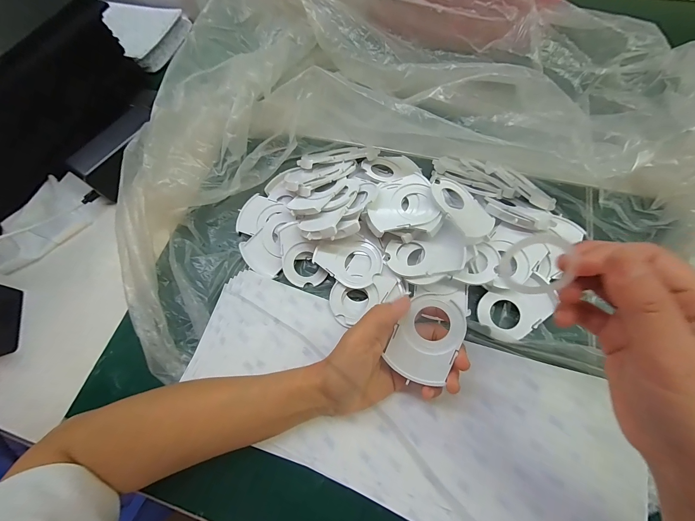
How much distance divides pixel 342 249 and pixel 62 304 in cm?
35.1

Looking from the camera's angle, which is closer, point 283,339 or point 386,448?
point 386,448

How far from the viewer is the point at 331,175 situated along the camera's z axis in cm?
34.8

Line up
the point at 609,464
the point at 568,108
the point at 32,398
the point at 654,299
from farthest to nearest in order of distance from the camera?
the point at 32,398 > the point at 568,108 > the point at 609,464 > the point at 654,299

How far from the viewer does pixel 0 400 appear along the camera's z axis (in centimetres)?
30.3

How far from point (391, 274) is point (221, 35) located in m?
0.35

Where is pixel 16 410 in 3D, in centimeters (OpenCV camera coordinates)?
(-35.2, 16.0, 31.2)

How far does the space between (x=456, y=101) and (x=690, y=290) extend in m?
0.25

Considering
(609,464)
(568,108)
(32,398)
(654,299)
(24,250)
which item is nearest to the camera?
(654,299)

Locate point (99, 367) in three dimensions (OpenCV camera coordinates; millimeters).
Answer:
(-266, 114, 315)

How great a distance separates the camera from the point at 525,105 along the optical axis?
0.32 meters

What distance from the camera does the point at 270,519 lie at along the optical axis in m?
0.42

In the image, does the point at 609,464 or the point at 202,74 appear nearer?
the point at 609,464

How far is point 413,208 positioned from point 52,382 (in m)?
0.46

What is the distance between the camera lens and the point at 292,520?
1.384ft

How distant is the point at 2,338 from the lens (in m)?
0.32

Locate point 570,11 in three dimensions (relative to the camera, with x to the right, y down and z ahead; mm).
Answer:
(252, -281, 331)

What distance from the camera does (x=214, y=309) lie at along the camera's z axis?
33.0 centimetres

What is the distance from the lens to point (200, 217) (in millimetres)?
376

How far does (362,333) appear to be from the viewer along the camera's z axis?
0.23 m

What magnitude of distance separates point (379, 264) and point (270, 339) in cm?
14.2

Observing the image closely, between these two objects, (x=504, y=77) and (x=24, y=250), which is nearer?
(x=504, y=77)

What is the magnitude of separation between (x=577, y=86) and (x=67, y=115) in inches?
25.55
